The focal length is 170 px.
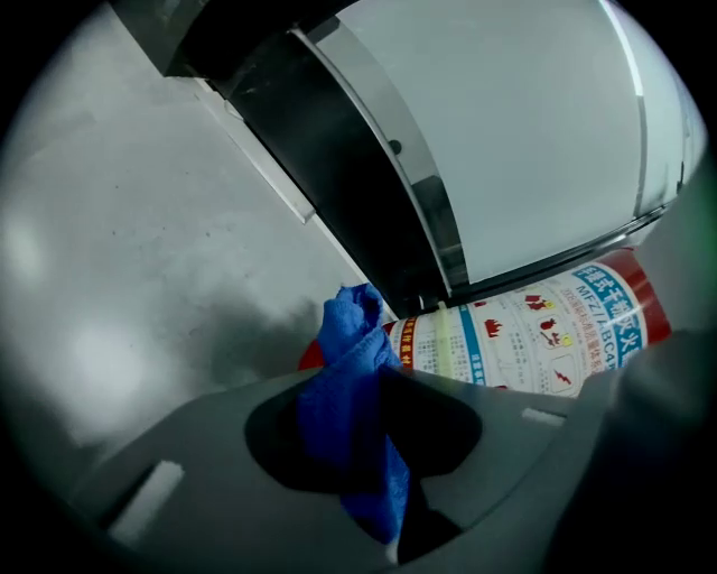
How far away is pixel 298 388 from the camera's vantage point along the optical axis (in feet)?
0.223

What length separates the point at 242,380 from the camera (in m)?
0.121

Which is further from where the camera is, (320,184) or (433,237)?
(433,237)

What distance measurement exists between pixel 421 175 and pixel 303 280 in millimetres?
249

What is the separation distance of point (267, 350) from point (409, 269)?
0.306 metres

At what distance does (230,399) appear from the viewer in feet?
0.155

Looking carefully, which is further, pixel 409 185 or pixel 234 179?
pixel 409 185

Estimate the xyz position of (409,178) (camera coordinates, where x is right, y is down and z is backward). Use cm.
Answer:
(8.3, -17.6, -24.6)

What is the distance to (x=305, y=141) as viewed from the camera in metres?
0.205

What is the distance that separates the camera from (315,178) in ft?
0.810

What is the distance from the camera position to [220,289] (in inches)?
5.07

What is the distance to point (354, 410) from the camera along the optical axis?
7.6 cm

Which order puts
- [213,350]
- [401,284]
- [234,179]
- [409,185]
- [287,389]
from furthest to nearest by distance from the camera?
1. [401,284]
2. [409,185]
3. [234,179]
4. [213,350]
5. [287,389]

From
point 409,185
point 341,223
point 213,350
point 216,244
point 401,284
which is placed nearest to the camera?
point 213,350

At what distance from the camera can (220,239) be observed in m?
0.138

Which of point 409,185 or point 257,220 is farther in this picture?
point 409,185

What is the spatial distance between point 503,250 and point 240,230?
468 millimetres

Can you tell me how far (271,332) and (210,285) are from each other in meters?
0.076

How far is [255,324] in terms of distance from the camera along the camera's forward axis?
5.94 inches

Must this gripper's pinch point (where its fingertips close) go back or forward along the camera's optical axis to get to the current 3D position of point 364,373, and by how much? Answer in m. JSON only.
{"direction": "back", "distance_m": 0.024}

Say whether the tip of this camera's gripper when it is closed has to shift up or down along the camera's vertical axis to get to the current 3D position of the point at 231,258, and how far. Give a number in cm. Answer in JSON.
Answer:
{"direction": "up", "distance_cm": 8.1}

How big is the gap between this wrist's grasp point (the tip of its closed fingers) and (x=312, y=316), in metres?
0.132

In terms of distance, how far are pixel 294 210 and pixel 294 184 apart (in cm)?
5.6

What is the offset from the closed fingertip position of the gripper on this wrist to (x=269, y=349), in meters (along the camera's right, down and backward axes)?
(-0.099, 0.011, -0.045)

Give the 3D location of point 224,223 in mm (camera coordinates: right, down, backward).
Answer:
(-142, -66, -146)

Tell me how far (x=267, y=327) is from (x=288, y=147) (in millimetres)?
267

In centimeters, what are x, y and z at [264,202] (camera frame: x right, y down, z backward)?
(-12.8, -11.3, -19.9)
